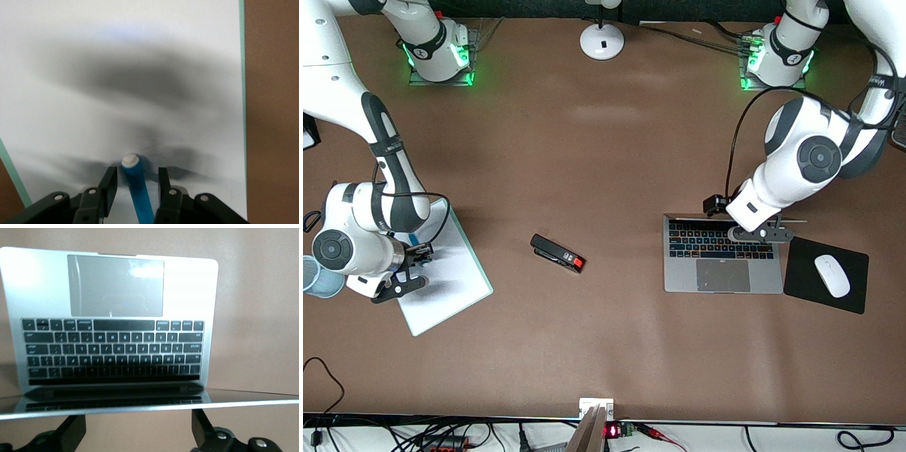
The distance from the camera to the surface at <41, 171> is 6.7 inches.
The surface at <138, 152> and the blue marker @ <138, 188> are 1.2 inches apart.
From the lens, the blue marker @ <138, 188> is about 6.1 inches away.
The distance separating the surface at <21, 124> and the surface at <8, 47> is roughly 2.5 inches.
